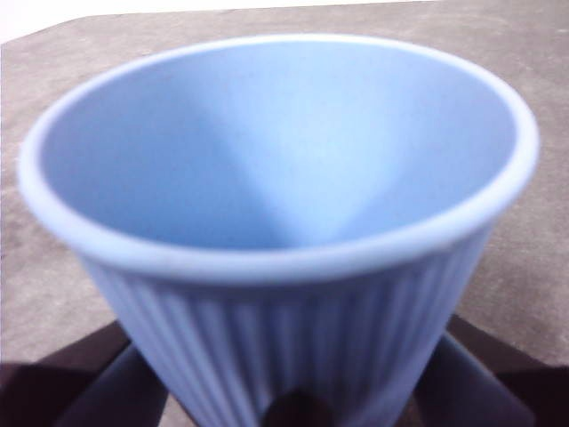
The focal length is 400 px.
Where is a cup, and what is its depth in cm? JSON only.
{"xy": [275, 178], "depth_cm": 11.4}
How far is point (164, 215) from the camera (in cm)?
10.0
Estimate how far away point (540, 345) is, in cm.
15.4
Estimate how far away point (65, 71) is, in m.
0.512
